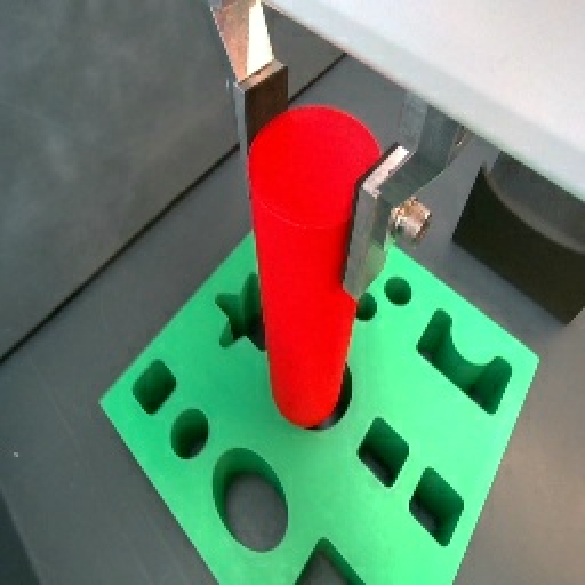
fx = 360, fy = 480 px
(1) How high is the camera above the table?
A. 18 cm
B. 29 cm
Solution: B.
